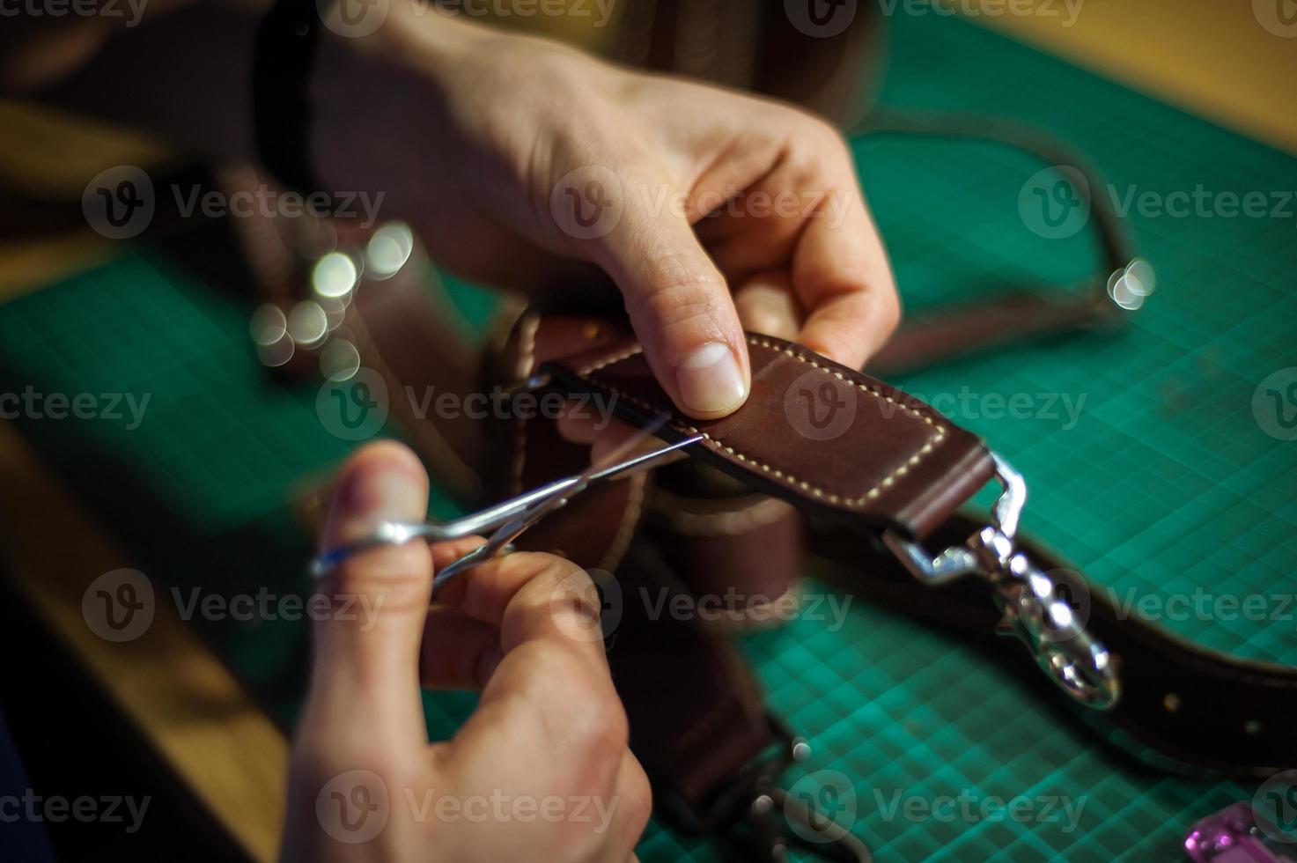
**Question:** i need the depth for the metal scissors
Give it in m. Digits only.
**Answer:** 0.340

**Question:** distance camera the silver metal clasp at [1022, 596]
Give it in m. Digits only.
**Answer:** 0.357

